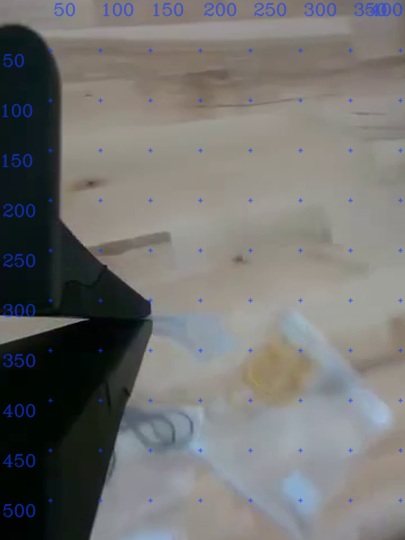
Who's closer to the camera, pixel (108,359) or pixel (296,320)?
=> Pixel (108,359) sits closer.
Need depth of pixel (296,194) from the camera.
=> Depth: 0.351 meters.
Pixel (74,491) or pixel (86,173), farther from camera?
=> Pixel (86,173) is deeper.
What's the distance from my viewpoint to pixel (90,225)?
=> About 0.298 meters from the camera.
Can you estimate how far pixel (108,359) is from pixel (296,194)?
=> My estimate is 0.309 meters.
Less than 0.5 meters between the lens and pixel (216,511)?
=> yes
